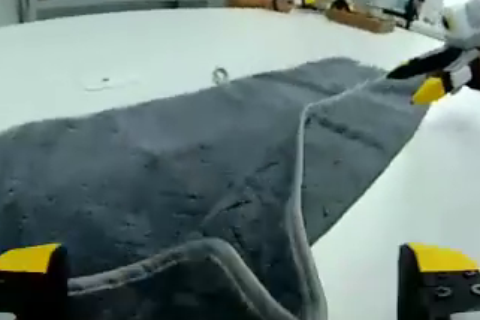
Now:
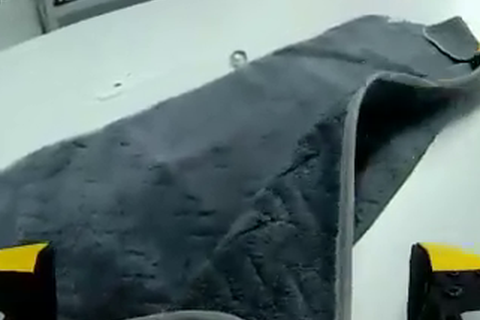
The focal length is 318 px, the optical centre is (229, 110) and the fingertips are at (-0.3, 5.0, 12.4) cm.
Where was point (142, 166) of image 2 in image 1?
[132, 152]
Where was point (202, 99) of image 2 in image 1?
[188, 104]
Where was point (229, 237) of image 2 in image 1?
[215, 216]
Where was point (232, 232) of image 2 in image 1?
[217, 213]
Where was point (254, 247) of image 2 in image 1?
[234, 220]
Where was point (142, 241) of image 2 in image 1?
[133, 214]
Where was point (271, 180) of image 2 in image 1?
[246, 176]
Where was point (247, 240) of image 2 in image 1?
[228, 215]
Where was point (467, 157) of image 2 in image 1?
[421, 181]
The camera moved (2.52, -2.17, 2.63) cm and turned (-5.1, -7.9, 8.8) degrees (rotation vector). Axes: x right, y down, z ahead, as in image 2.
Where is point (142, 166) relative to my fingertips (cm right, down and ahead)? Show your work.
Match in image 1: (132, 152)
Lens distortion: small
Without the rotation = (132, 152) rotated by (5.1, 7.9, -8.8) degrees = (184, 133)
Parallax in x = 184 - 142 = 42 px
Pixels from centre = 184 - 229 = -45 px
Depth = (focal length * move right - pixels from centre * move ahead) / parallax = (318 * 2.52 - (-45) * 2.63) / 42 = (801.36 - (-118.35)) / 42 = 919.71 / 42 = 21.9 cm
Right of the camera ≈ -6.2 cm
Down from the camera ≈ 4.0 cm
Offset = (right, down, depth) - fingertips = (-6.2, 4.0, 21.9) - (-0.3, 5.0, 12.4) = (-5.9, -1.0, 9.5) cm
Between the fingers? no
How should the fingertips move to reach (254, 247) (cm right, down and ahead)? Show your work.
Match in image 1: (234, 220)
Lens distortion: too large to triangulate
Estimated depth ≈ 14.6 cm
Right of the camera ≈ 1.3 cm
Down from the camera ≈ 6.7 cm
Offset = (right, down, depth) - fingertips = (1.3, 6.7, 14.6) - (-0.3, 5.0, 12.4) = (1.6, 1.7, 2.2) cm
Between the fingers? no
